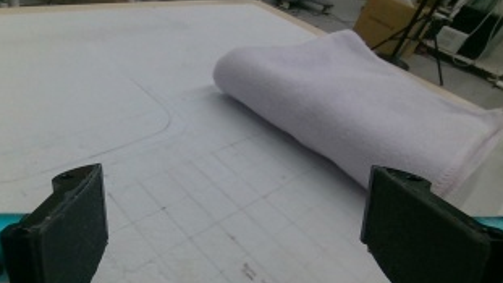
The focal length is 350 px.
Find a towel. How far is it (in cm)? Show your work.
Position in the image: (361, 114)
Endpoints: (243, 48), (472, 169)
Size in pixels = √((472 − 243)² + (169 − 48)²) = 259 px
Actual size ≈ 17.8 cm
Depth = focal length × actual size / size in pixels = 350 × 17.8 / 259 = 24.1 cm
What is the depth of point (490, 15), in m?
2.658
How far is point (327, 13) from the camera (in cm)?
326.9
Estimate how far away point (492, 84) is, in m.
2.645
